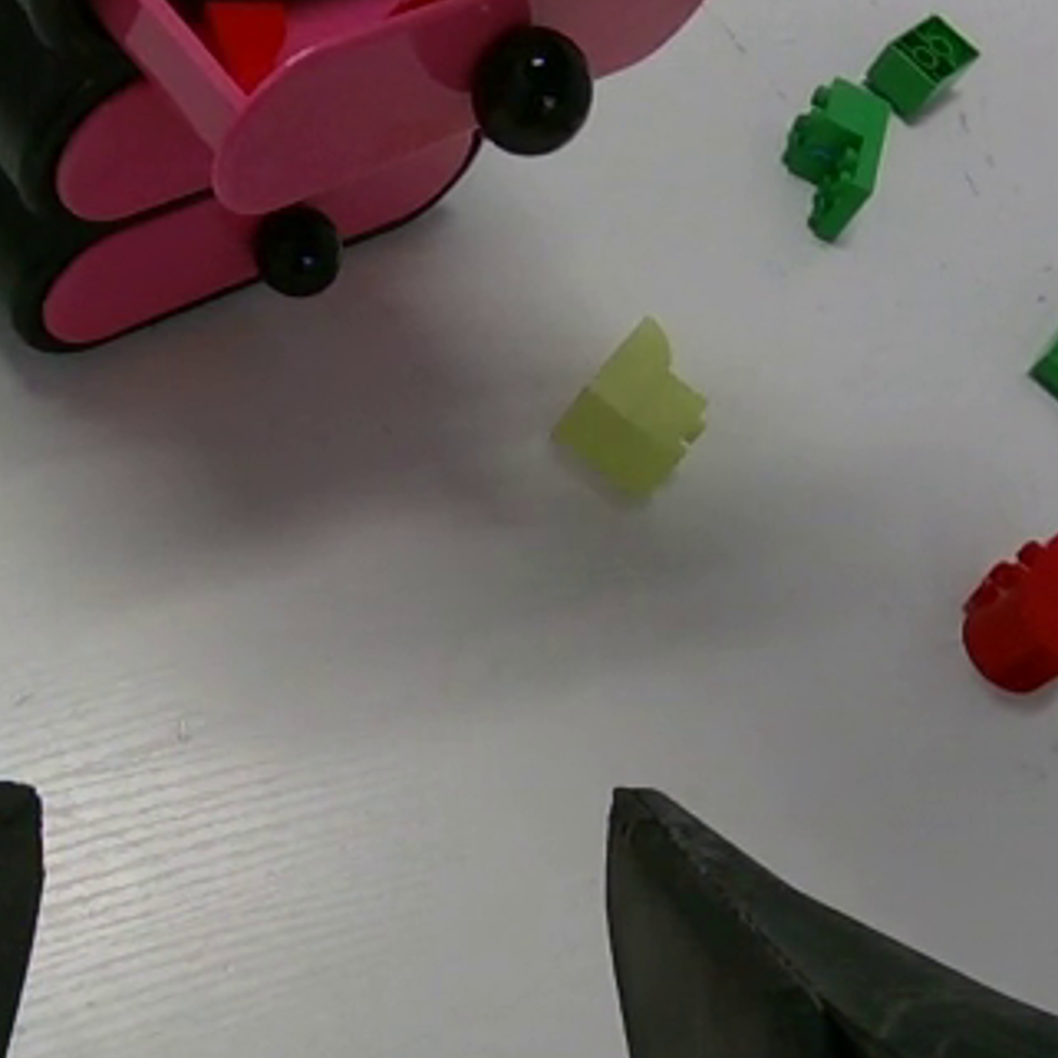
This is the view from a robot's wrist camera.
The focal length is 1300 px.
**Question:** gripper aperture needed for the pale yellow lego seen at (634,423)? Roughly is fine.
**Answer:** 4 centimetres

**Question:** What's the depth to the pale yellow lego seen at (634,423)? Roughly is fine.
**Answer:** 45 centimetres

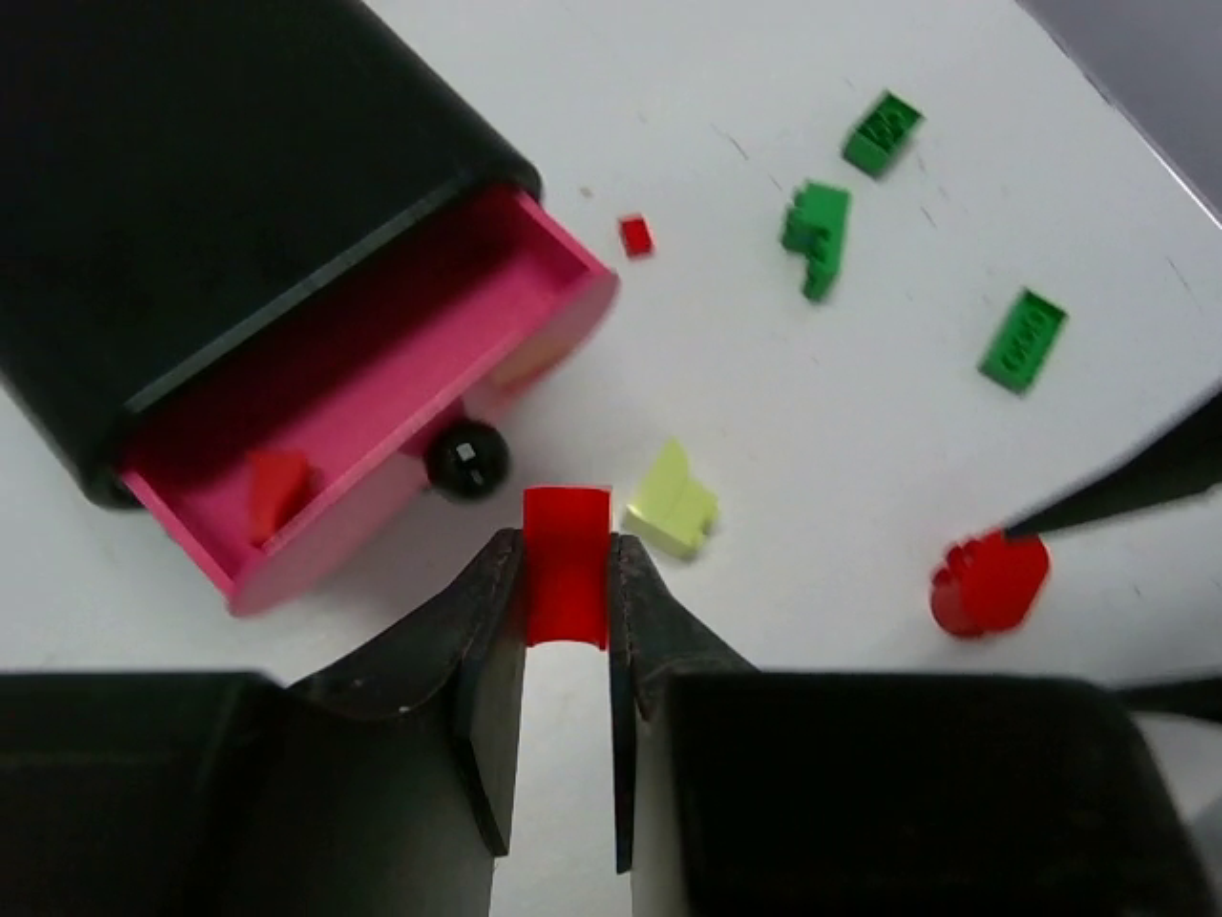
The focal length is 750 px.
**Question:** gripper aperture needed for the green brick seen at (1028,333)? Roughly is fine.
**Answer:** 3 centimetres

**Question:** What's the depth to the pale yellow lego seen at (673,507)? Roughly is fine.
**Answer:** 39 centimetres

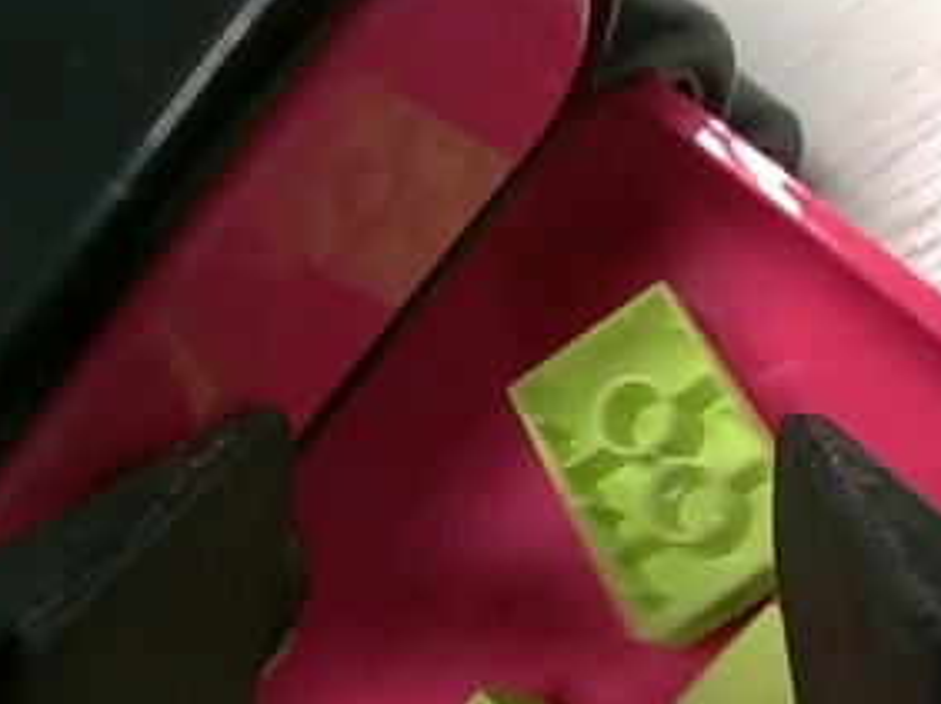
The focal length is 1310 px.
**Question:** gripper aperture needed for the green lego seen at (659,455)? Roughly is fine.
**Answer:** 3 centimetres

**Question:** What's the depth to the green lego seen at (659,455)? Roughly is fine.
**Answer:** 20 centimetres

